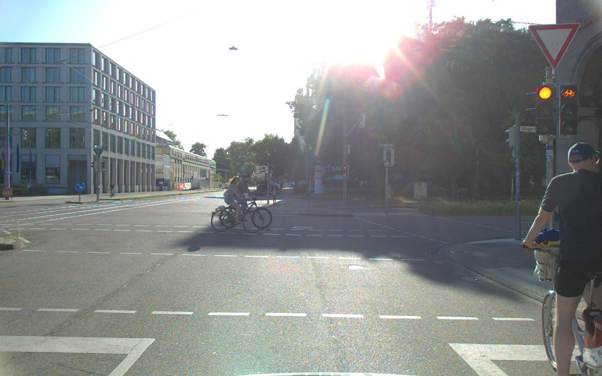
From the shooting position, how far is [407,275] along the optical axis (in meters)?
9.35

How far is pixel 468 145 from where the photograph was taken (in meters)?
43.8

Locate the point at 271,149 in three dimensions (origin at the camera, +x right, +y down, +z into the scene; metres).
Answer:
(-5.22, -5.04, 75.65)

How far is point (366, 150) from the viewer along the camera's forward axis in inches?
1777

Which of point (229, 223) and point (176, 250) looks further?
point (229, 223)

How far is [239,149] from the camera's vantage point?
78805mm

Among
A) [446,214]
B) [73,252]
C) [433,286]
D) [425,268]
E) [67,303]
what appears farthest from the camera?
[446,214]

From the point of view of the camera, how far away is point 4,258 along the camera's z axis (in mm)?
9990

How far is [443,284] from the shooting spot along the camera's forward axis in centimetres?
849

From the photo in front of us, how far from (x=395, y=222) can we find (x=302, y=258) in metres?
10.2

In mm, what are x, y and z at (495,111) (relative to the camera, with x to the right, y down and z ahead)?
(16049, -5918, 42917)

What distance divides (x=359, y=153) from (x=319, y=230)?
91.3 feet

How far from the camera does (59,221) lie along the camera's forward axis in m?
19.9

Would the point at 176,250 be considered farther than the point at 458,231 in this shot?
No

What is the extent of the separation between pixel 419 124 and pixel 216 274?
3499 centimetres

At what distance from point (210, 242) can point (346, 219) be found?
9743mm

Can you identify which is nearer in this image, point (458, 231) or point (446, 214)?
point (458, 231)

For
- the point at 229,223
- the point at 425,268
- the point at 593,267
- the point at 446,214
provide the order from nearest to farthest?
the point at 593,267 → the point at 425,268 → the point at 229,223 → the point at 446,214

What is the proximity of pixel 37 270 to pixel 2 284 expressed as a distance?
1.10m

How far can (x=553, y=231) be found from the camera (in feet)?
13.0

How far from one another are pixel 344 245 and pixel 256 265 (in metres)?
4.27

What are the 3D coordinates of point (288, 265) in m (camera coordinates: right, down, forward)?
(-0.34, 1.55, 10.15)

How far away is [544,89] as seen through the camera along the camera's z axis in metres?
8.53
